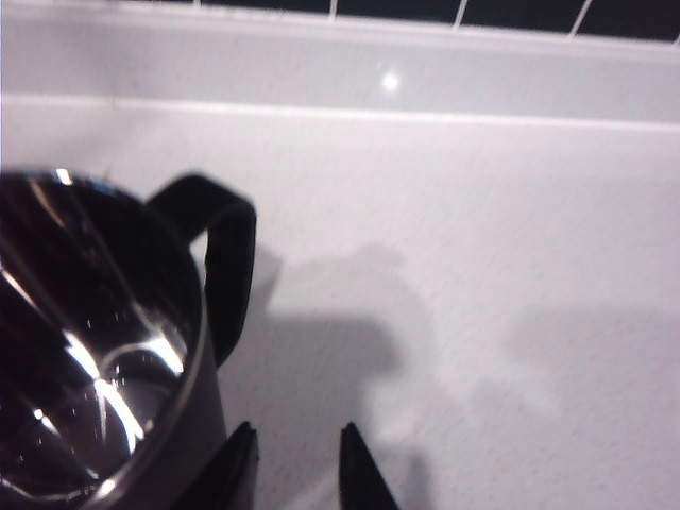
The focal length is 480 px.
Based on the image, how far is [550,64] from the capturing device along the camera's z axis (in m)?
0.307

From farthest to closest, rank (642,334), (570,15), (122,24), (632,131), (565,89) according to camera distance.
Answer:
(632,131) → (565,89) → (570,15) → (122,24) → (642,334)

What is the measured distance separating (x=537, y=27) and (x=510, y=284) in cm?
16.8

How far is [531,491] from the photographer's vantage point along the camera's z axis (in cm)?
18.8

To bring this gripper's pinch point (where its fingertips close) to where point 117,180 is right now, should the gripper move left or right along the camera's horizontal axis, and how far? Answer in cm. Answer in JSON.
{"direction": "left", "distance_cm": 11.4}

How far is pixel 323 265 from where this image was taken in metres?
0.243

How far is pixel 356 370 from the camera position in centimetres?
21.0

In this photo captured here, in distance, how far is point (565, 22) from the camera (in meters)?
0.300

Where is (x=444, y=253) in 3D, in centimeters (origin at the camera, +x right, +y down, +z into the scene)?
(5.3, 0.0, 25.7)

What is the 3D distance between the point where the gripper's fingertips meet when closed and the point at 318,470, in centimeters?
9.9

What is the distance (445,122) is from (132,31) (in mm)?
198

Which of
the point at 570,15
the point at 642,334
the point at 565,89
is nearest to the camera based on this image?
the point at 642,334

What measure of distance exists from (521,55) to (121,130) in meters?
0.246

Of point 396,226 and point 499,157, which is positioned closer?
point 396,226

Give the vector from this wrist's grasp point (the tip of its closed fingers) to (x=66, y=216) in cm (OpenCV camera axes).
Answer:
(-6.0, -4.6, 2.4)

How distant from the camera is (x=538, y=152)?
1.055ft

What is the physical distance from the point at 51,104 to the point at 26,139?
33 mm

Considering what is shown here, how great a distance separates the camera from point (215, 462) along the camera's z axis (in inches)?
3.28

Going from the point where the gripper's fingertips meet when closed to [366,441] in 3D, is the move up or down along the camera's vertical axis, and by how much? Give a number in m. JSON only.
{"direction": "down", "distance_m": 0.038}

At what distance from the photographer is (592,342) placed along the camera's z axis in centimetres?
23.4

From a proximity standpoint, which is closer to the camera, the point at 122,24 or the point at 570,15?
the point at 122,24

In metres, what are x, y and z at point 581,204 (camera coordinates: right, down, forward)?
(0.143, -0.030, 0.295)

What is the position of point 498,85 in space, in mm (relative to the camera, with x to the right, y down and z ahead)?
(99, -109, 316)

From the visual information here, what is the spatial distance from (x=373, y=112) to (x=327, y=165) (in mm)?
60

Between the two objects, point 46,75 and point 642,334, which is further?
point 46,75

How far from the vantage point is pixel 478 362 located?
0.721 feet

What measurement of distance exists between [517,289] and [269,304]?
0.126 m
